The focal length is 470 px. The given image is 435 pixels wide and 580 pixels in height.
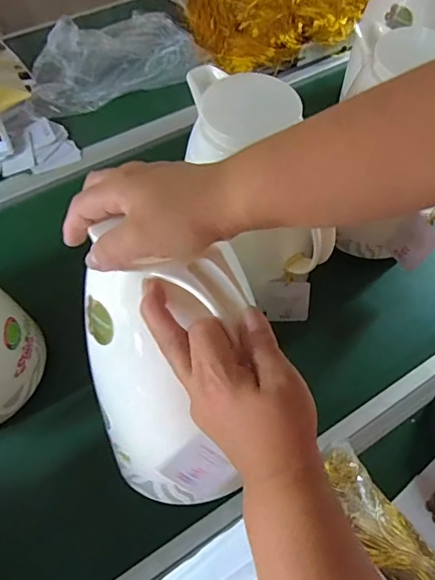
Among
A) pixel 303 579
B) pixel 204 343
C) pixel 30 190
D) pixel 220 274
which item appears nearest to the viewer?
pixel 303 579

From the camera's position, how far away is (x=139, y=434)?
1.318 ft

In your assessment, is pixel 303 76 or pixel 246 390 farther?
pixel 303 76

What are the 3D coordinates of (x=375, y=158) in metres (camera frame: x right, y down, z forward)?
(0.089, -0.073, 0.259)

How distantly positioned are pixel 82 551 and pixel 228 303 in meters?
0.333

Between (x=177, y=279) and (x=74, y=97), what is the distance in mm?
615

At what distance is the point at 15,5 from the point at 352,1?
195.4cm

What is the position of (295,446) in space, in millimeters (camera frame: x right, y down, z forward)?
(47, 92, 271)

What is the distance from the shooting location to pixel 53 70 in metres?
0.827

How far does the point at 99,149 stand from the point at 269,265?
37.8 centimetres

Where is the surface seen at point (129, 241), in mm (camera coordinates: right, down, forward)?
(-52, -29, 298)

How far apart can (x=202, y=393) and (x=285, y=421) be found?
5.2 centimetres

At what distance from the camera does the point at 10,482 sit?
51.9 cm

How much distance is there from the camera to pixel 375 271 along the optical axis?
610mm

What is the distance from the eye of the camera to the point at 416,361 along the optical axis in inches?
22.95

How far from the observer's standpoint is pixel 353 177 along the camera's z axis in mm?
267

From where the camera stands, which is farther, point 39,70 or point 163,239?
point 39,70

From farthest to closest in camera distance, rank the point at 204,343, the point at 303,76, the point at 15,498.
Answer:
1. the point at 303,76
2. the point at 15,498
3. the point at 204,343

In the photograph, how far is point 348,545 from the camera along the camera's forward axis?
26.0 centimetres

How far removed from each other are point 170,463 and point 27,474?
0.704 feet

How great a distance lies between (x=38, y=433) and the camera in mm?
544

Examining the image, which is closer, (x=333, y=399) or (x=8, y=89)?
(x=333, y=399)

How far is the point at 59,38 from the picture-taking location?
0.785 metres
